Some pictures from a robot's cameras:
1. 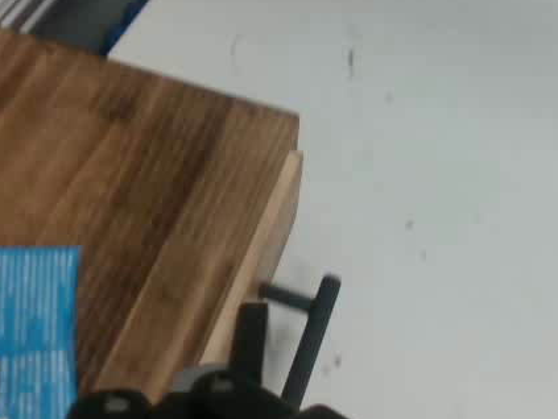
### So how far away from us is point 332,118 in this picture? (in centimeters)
75.0 centimeters

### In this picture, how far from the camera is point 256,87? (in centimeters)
76.5 centimeters

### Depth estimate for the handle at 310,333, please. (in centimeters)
56.5 centimeters

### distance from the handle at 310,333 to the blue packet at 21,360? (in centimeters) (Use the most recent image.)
20.2 centimeters

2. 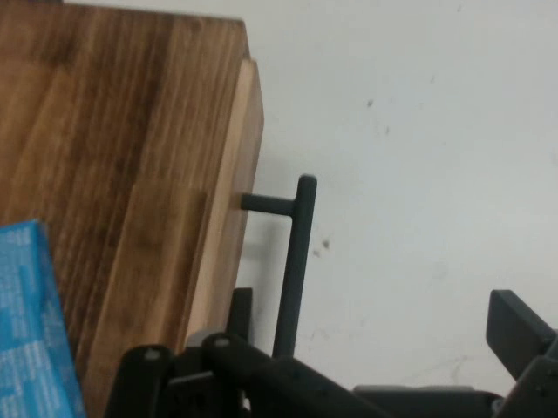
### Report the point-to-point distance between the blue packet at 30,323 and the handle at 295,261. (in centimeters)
17.8 centimeters

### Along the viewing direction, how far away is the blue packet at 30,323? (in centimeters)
27.8 centimeters

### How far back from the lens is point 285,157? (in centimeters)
48.4 centimeters

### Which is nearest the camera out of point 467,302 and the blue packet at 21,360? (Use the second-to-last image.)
the blue packet at 21,360

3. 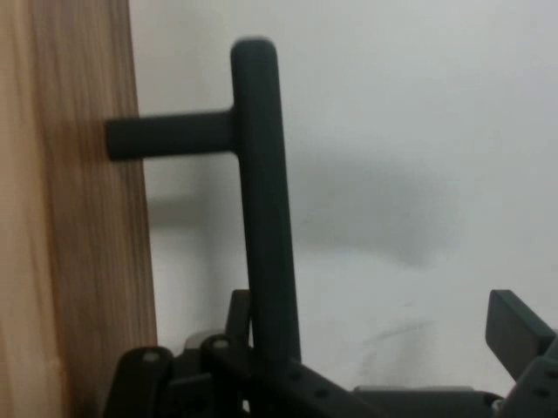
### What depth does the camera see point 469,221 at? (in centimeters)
24.8 centimeters

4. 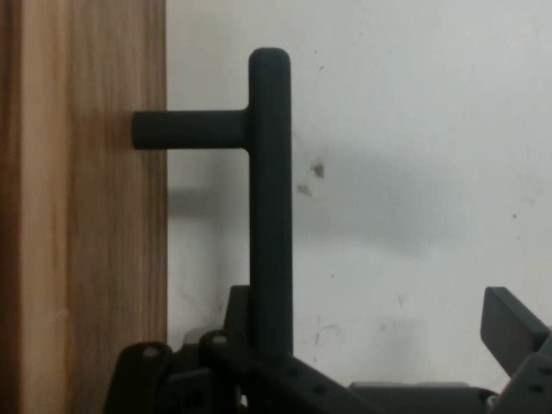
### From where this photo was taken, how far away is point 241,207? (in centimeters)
25.8 centimeters

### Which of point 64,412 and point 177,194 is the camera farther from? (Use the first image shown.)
point 177,194

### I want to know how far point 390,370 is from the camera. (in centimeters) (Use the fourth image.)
25.4 centimeters

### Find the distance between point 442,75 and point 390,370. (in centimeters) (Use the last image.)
14.5 centimeters

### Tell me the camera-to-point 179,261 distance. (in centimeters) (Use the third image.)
24.3 centimeters

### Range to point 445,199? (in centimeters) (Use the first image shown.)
70.8 centimeters

